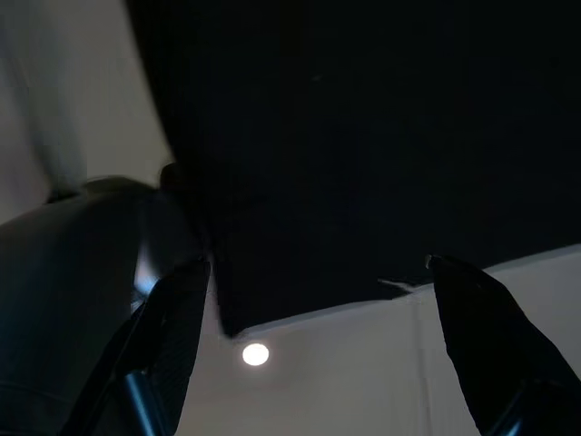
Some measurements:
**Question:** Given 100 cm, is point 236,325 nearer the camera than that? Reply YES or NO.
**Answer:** YES

